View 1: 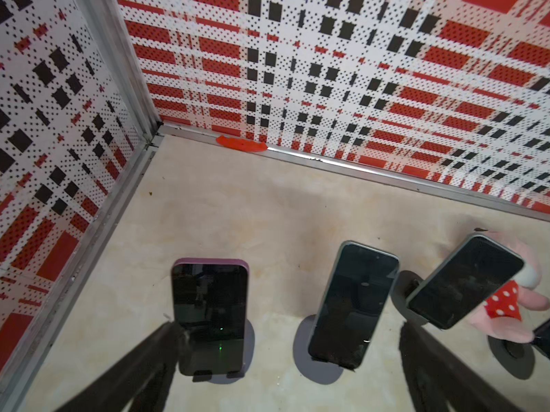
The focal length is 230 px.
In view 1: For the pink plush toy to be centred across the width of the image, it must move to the left.
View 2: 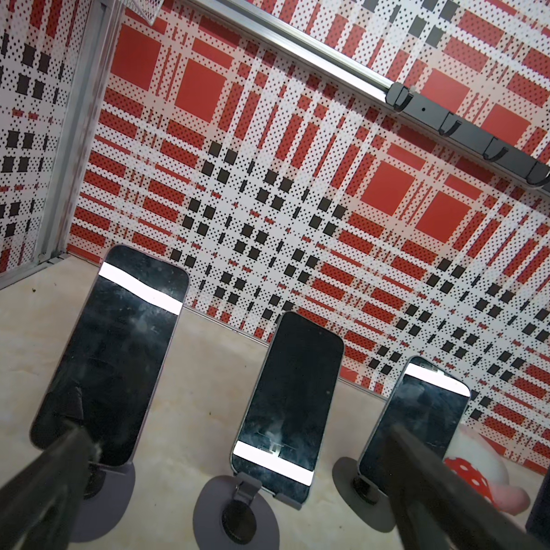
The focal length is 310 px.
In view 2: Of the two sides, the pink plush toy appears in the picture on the right.
